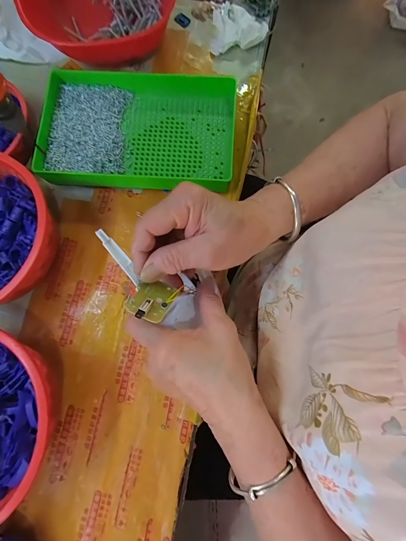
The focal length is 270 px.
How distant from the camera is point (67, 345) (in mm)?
323

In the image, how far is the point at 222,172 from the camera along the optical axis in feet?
1.14

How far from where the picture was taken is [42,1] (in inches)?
14.12

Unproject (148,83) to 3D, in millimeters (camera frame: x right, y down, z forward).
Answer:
(-72, -248, 357)

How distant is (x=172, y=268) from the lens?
0.22 meters

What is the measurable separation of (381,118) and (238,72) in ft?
0.71

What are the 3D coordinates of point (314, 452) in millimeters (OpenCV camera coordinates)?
(76, 124, 183)

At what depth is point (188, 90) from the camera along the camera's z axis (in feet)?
1.19

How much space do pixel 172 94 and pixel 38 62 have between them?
20.7 cm

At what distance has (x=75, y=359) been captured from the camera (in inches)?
12.59

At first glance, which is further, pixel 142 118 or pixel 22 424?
pixel 142 118

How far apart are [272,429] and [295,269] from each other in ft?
0.46

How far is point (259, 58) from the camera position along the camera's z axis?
394 millimetres

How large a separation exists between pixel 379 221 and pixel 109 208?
0.984 ft

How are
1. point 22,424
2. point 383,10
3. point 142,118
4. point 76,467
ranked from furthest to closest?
1. point 383,10
2. point 142,118
3. point 76,467
4. point 22,424

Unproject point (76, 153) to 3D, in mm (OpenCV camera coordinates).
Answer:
(-162, -149, 344)

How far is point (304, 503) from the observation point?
207 mm

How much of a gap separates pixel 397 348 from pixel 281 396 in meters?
0.11

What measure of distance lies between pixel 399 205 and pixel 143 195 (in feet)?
0.92

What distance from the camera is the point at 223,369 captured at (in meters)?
0.21

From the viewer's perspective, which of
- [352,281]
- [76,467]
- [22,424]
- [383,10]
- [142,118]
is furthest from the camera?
[383,10]

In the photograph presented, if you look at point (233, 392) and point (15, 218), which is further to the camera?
point (15, 218)

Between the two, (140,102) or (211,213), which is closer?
(211,213)
